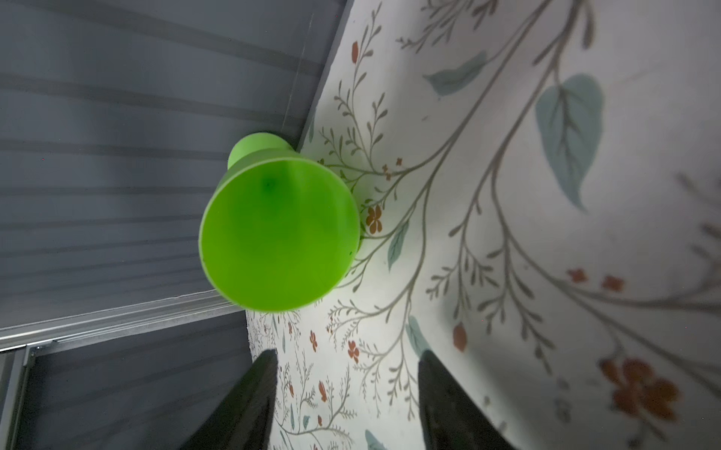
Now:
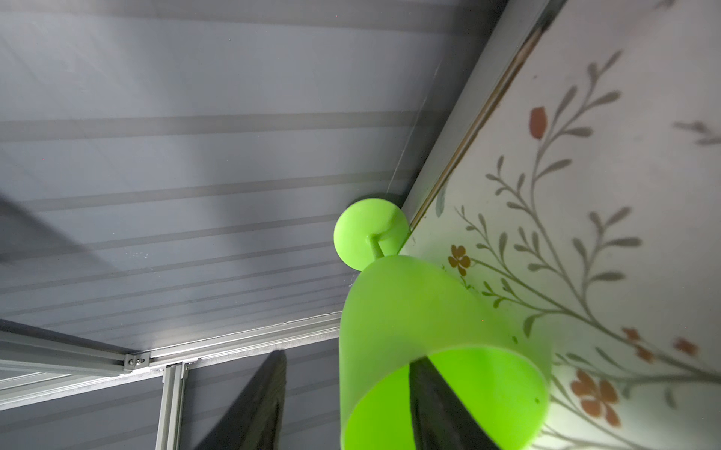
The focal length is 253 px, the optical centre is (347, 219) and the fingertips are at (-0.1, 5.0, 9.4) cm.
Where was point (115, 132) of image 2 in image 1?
out of view
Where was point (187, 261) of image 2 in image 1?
[47, 188]
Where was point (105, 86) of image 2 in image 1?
out of view
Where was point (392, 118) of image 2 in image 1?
[277, 58]
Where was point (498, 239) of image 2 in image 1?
[339, 142]
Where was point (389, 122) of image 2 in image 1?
[274, 61]
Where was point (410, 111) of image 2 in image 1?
[292, 56]
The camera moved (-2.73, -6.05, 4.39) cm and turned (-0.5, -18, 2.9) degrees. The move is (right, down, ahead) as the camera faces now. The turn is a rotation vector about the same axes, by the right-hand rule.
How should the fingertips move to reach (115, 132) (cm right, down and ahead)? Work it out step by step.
Match in image 1: out of view, so can't triangulate
Depth by eye ≈ 13.9 cm
Right of the camera ≈ -12.7 cm
Down from the camera ≈ -4.5 cm
Offset = (right, down, depth) - fingertips = (-12.7, -4.5, 13.9) - (-0.1, 5.0, 9.4) = (-12.6, -9.5, 4.5) cm
Is that point where the fingertips would close? no
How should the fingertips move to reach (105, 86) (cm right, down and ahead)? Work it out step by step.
Match in image 1: out of view, so can't triangulate
Depth by eye ≈ 12.0 cm
Right of the camera ≈ -11.5 cm
Down from the camera ≈ -5.9 cm
Offset = (right, down, depth) - fingertips = (-11.5, -5.9, 12.0) - (-0.1, 5.0, 9.4) = (-11.4, -10.9, 2.6) cm
Is that point where the fingertips would close? no
